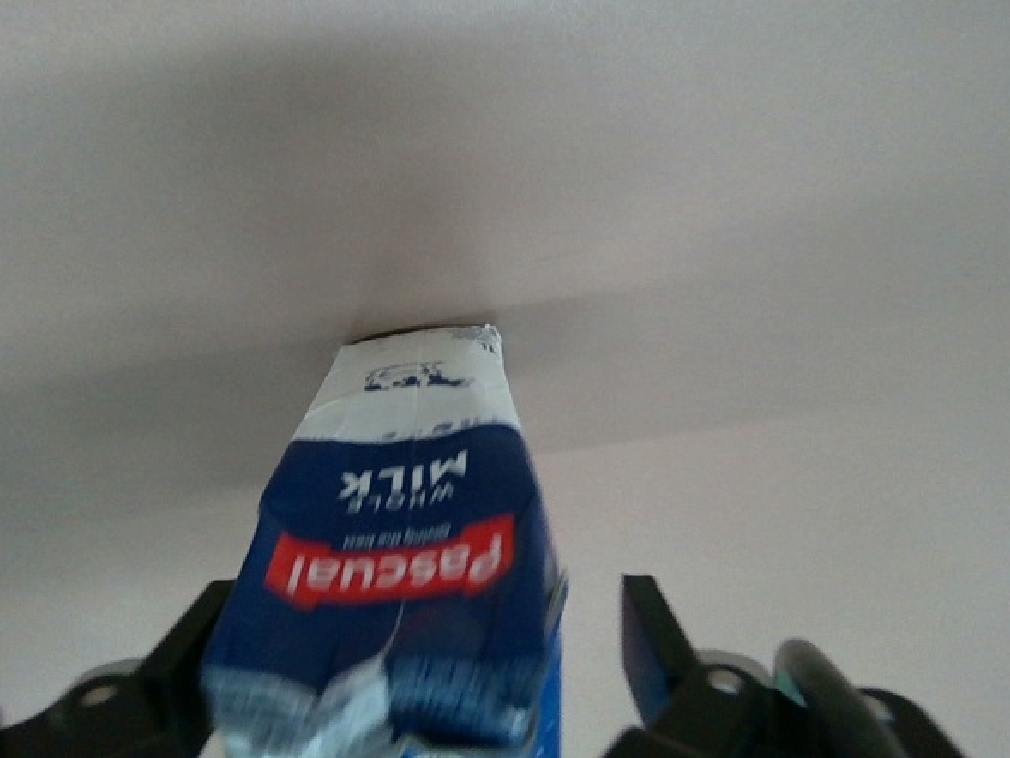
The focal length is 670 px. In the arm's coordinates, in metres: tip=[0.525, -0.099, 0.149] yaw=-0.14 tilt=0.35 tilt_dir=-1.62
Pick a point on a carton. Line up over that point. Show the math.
Carton: at (407, 571)
Where the gripper would land: (437, 343)
Error right in the image ≈ -0.004 m
Error up in the image ≈ 0.029 m, ignoring height (the point only appears below the landing spot because of the viewpoint)
Image right, in the arm's axes = (cos(yaw), sin(yaw)) = (cos(-0.14), sin(-0.14)) = (0.990, -0.140)
Image up, in the arm's axes = (-sin(yaw), cos(yaw)) = (0.140, 0.990)
Move = error right · image right + error up · image up = -0.004 · (0.990, -0.140) + 0.029 · (0.140, 0.990) = (0.000, 0.029) m
Goal = tip + move = (0.525, -0.099) + (0.000, 0.029) = (0.525, -0.070) m
Distance to move = √(0.000² + 0.029²) = 0.029 m
Lined up before moving (within 0.02 m)? 0.029 ≥ 0.02, so no
